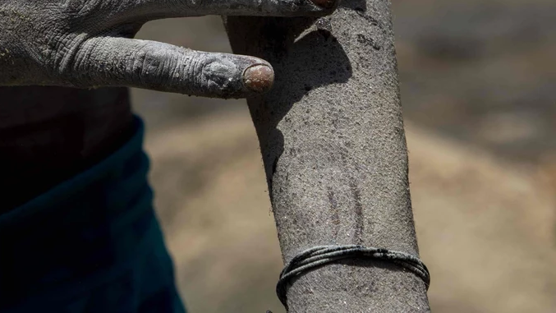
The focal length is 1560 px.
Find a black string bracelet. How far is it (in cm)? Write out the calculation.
Location: (345, 253)
Opposite edges: (282, 270), (420, 260)
Size in the image = √((420 - 282)² + (270 - 260)²) = 138 px
Actual size ≈ 5.8 cm
Depth = focal length · actual size / size in the image = 1560 · 5.8 / 138 = 65.6 cm
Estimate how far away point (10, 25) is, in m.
0.673
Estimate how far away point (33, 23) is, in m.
0.670
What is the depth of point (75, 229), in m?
0.823
